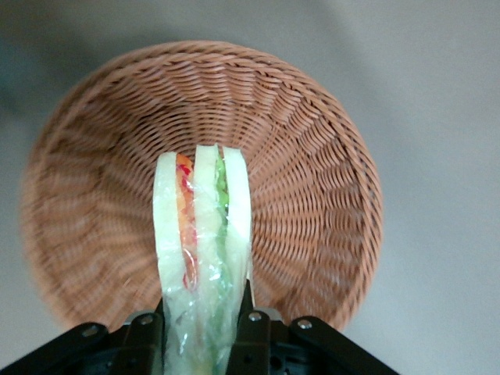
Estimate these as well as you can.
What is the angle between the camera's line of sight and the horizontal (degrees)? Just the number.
82
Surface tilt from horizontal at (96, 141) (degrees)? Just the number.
56
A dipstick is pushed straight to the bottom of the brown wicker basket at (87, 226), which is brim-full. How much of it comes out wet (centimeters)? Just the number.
4
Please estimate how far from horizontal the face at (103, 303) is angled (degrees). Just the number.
49
